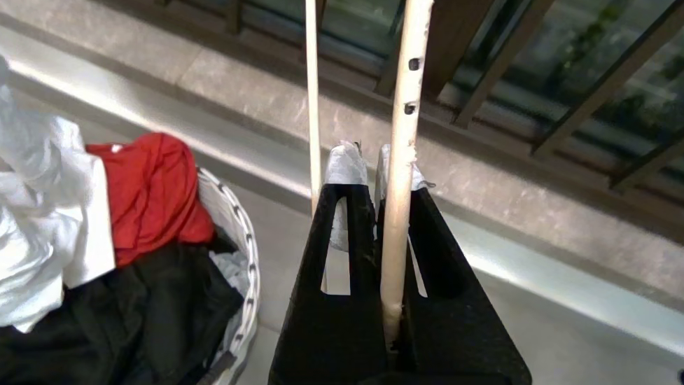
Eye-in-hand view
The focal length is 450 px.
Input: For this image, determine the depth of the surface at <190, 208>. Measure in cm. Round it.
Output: 57 cm
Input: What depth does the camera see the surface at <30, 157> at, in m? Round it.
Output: 0.41 m
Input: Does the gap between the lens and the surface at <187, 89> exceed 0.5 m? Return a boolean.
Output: true
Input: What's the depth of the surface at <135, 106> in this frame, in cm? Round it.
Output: 86 cm
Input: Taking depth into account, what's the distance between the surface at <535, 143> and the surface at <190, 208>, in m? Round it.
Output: 0.51 m
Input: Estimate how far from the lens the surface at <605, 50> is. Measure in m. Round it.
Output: 0.54 m
